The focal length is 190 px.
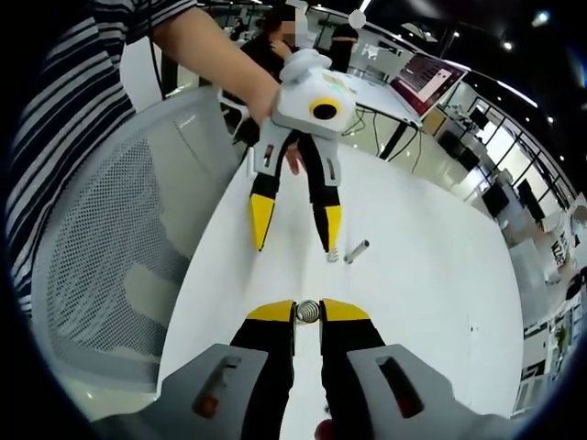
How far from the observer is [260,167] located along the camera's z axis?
174 mm

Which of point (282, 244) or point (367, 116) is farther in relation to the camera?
point (367, 116)

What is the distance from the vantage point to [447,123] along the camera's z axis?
3.204m

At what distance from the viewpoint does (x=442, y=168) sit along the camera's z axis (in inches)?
108.80

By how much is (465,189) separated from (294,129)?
13.164 feet

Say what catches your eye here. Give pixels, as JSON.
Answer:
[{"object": "grey mesh chair", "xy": [102, 258]}]

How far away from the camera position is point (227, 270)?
0.793ft

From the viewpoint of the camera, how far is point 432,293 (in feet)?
0.989

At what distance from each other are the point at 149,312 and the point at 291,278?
0.731ft

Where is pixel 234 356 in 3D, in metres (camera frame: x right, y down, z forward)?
(-0.023, 0.047, 0.050)

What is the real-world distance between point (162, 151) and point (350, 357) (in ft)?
0.968

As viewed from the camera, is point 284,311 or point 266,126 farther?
point 266,126

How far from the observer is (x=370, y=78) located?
3963 millimetres

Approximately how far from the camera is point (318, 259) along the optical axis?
0.951 ft

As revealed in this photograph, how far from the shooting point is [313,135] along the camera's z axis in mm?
199

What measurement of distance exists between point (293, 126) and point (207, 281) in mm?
215

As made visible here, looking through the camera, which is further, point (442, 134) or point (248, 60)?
point (442, 134)

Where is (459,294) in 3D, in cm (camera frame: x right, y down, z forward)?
(37.0, 18.2, 31.6)
